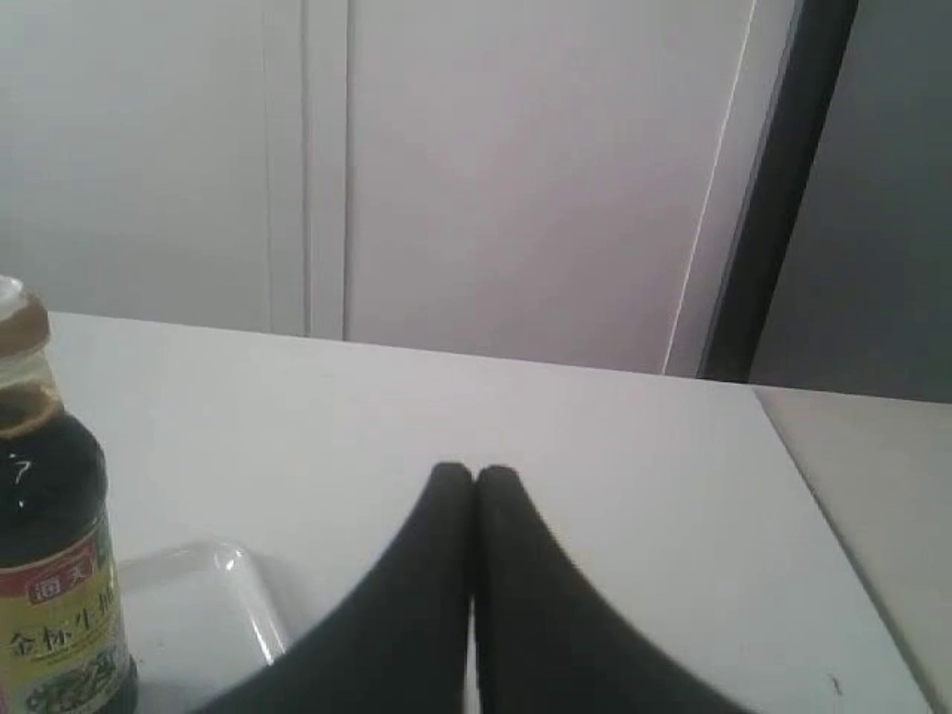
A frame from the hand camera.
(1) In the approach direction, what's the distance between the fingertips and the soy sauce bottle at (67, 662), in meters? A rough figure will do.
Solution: roughly 0.14 m
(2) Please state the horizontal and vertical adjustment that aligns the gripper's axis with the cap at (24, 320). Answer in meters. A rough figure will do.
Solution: left by 0.16 m; down by 0.02 m
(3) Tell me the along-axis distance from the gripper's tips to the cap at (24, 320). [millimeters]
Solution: roughly 154 mm
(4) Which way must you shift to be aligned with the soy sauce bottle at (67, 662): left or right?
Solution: left
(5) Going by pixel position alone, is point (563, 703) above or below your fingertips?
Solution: below
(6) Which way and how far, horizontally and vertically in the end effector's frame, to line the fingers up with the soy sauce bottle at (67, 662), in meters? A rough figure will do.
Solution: left by 0.17 m; down by 0.17 m
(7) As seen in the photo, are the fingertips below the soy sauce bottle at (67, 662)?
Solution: no
